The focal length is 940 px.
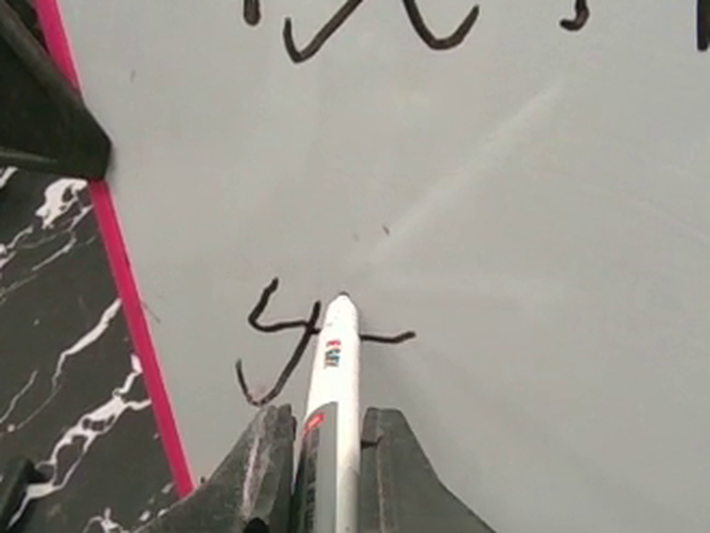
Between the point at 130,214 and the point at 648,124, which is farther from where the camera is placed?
the point at 130,214

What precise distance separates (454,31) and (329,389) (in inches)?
3.29

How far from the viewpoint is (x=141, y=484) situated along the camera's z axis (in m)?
0.389

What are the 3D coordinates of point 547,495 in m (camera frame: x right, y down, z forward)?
(0.052, 0.063, 0.251)

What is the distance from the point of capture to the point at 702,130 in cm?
19.3

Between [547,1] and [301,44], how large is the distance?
0.057 m

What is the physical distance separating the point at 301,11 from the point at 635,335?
107 millimetres

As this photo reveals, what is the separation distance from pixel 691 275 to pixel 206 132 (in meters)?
0.121

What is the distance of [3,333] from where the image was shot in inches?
18.58

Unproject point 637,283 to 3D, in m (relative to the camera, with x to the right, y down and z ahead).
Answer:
(0.065, 0.004, 0.213)

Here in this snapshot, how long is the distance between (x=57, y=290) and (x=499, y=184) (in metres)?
0.329

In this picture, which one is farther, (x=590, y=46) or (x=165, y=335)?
(x=165, y=335)

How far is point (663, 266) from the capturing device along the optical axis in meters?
0.209

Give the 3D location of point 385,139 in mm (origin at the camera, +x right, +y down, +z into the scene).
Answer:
(7, -29, 220)

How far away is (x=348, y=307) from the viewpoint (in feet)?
0.714

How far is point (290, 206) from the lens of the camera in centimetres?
23.8

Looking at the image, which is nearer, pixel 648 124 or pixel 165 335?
pixel 648 124

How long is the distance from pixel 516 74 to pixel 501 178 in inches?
0.94

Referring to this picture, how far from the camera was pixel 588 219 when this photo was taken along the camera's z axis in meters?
0.211

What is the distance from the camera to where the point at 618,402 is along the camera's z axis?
0.752 feet

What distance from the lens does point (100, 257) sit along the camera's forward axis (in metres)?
0.494
